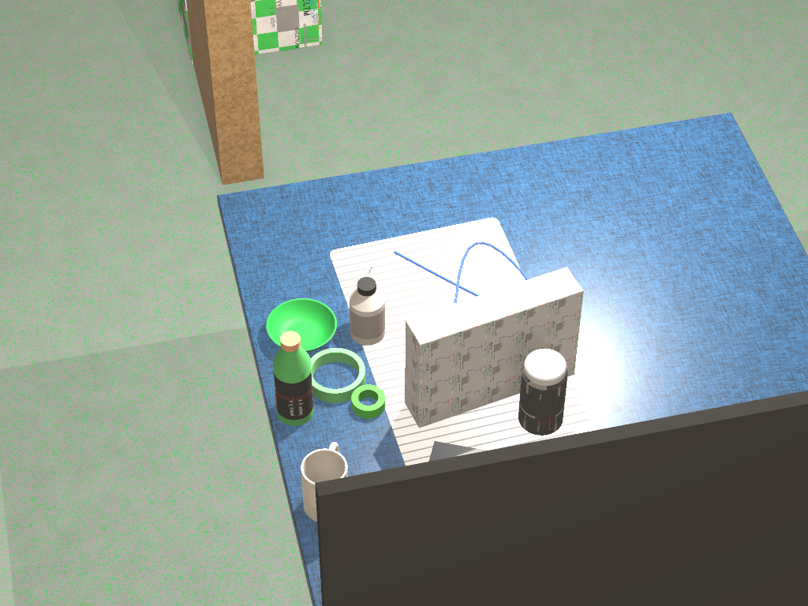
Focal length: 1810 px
[INFO] the jar at (543, 391) compared to pixel (407, 1), nearer: the jar at (543, 391)
[INFO] the box at (488, 345) distance from viewpoint: 2.72 m
[INFO] pixel (732, 226) depth from viewpoint: 3.10 m
[INFO] the bowl at (303, 321) depth value: 2.95 m
